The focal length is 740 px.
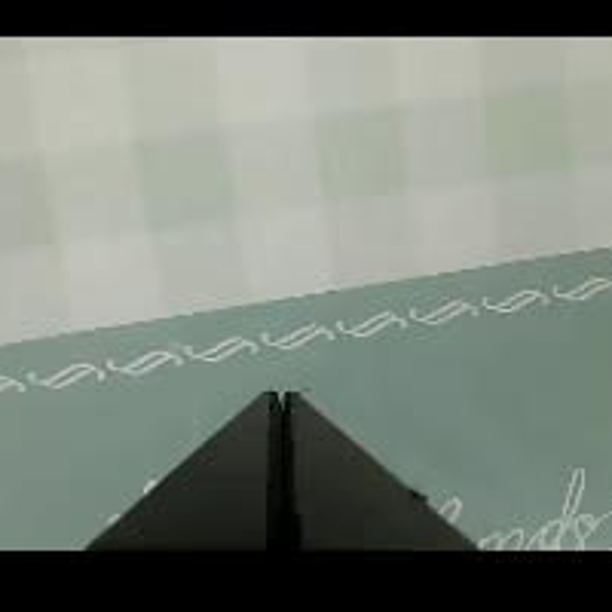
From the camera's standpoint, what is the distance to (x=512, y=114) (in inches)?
13.21

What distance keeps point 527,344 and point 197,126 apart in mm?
183

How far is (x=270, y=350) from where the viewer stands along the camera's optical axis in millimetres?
335

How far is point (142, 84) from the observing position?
1.025ft

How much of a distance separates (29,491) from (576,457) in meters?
0.259

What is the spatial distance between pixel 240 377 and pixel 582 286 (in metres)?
0.167

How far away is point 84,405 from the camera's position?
32.6 cm

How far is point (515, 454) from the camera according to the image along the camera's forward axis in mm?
357

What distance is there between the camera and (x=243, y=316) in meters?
0.331

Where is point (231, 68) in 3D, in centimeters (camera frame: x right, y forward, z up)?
(-3.2, 31.6, 10.2)

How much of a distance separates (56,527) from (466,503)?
0.192 metres

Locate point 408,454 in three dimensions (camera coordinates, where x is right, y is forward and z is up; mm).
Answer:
(49, 350, -70)

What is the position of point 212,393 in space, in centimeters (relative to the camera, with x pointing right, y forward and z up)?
(-4.2, 33.3, -4.0)

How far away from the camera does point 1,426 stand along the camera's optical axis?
1.058 ft

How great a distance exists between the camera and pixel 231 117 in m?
0.319

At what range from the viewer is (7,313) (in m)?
0.317

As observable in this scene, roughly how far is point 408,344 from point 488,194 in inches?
3.07

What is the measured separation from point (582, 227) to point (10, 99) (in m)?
0.262
